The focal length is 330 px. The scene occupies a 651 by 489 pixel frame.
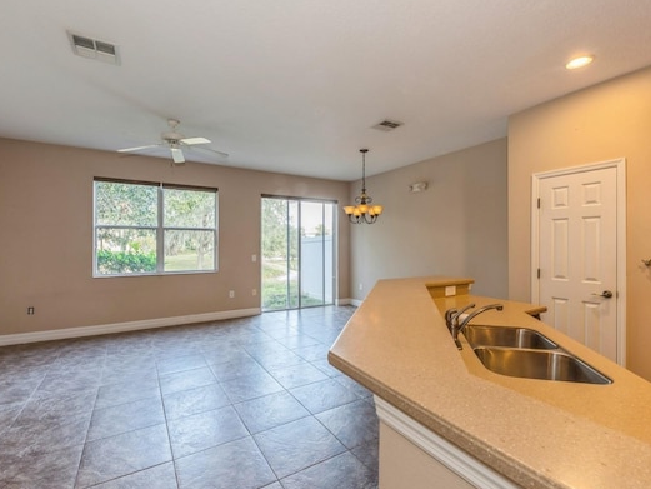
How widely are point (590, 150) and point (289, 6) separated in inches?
106

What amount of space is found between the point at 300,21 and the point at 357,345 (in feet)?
6.41

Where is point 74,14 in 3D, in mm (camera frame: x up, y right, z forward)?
(1385, -1512, 1973)

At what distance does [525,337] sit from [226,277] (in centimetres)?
486

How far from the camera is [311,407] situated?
2719 millimetres

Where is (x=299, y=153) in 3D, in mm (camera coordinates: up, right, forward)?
(1369, -393, 4933)

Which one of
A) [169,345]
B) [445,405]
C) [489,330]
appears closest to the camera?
[445,405]

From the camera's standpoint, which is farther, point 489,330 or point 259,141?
point 259,141

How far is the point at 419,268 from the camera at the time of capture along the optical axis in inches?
220

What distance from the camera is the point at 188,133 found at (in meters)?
4.02

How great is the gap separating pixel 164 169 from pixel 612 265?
567 cm

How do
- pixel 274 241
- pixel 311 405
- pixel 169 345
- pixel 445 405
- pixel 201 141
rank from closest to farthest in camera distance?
pixel 445 405 → pixel 311 405 → pixel 201 141 → pixel 169 345 → pixel 274 241

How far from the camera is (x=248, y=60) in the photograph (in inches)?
96.3

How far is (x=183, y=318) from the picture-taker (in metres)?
5.41

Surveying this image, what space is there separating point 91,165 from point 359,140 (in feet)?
12.6

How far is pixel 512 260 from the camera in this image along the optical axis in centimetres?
339

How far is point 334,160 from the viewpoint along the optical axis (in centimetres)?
539

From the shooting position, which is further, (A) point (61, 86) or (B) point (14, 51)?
(A) point (61, 86)

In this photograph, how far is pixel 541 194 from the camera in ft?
10.3

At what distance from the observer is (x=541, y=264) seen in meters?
3.15

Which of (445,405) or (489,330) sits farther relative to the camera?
(489,330)

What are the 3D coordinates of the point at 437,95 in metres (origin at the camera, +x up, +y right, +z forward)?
(1.36, 1.03, 3.02)

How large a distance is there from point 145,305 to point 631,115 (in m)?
6.11
